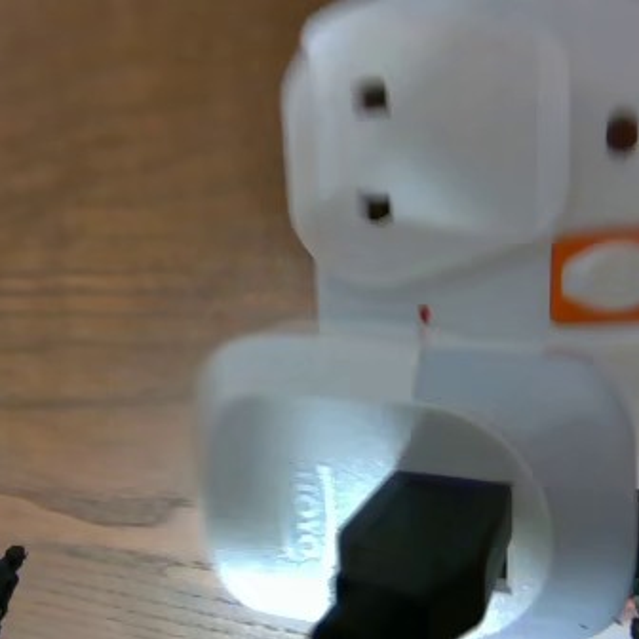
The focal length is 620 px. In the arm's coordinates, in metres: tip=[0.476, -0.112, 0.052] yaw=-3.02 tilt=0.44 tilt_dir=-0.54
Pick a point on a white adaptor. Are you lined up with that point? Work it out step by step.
White adaptor: at (493, 116)
Where the gripper would land: (291, 553)
Gap right in the image ≈ 0.026 m
Gap up in the image ≈ 0.070 m
Image right, in the arm's axes = (cos(yaw), sin(yaw)) = (cos(-3.02), sin(-3.02)) = (-0.993, -0.121)
Image up, in the arm's axes = (-sin(yaw), cos(yaw)) = (0.121, -0.993)
Move = gap right × image right + gap up × image up = 0.026 × (-0.993, -0.121) + 0.070 × (0.121, -0.993) = (-0.017, -0.073) m
New position = tip + move = (0.476, -0.112) + (-0.017, -0.073) = (0.459, -0.185) m
Distance to move = √((-0.017)² + (-0.073)²) = 0.075 m
Lined up (within 0.02 m)? 0.075 ≥ 0.02, so no
